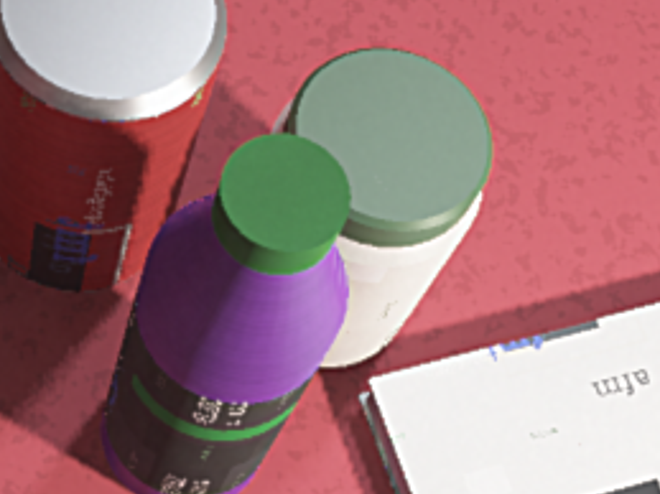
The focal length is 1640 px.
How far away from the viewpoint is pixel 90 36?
1.432 ft

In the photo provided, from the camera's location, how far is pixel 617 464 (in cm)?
53.5

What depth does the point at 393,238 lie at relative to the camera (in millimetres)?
457

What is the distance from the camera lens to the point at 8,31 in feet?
1.416

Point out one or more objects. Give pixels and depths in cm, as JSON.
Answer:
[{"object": "bottle", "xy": [228, 324], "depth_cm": 39.6}]
